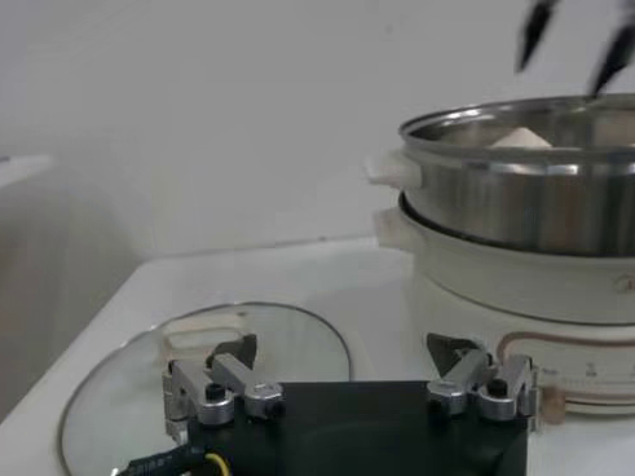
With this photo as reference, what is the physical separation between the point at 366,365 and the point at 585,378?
19.3 cm

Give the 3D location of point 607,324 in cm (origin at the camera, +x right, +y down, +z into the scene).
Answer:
(20.6, 6.1, 29.7)

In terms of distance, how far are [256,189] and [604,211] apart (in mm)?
525

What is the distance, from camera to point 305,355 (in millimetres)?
454

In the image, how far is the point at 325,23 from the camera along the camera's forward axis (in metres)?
0.614

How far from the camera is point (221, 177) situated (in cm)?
69.5

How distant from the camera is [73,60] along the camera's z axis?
625 mm

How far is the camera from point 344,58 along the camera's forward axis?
631 millimetres

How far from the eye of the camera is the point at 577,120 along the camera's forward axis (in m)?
0.469

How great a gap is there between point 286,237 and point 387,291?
0.238 metres

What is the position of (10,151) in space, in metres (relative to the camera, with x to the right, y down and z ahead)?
(-0.486, -0.136, 0.672)

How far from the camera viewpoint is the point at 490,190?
29.8 centimetres

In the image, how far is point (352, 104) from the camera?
65.6 cm

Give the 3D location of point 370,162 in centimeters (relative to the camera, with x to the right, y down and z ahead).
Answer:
(4.9, -7.0, 39.6)

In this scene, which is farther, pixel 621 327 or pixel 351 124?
pixel 351 124

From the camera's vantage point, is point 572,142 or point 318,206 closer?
point 572,142

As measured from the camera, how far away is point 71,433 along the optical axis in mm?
384

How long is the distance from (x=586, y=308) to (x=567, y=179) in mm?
97

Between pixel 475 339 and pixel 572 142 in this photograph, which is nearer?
pixel 475 339

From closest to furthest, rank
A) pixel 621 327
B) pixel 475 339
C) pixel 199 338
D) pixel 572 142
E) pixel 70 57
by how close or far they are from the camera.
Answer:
pixel 621 327 < pixel 475 339 < pixel 199 338 < pixel 572 142 < pixel 70 57

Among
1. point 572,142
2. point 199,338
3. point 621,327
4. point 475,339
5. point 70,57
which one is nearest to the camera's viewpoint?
point 621,327

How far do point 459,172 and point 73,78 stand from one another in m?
0.601

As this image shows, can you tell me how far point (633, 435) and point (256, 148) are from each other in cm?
57.5
